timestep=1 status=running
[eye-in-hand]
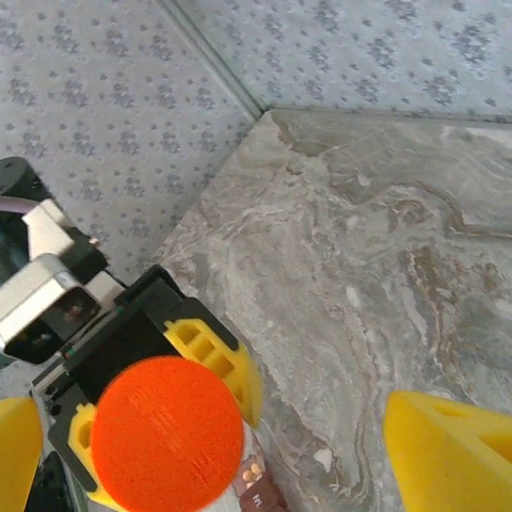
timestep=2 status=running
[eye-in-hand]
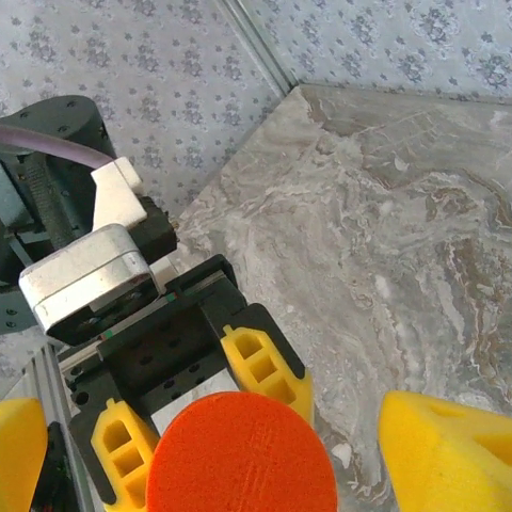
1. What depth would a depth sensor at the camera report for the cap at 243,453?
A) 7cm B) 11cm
B) 11cm
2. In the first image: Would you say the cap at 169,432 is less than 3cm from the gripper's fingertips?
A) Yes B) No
B) No
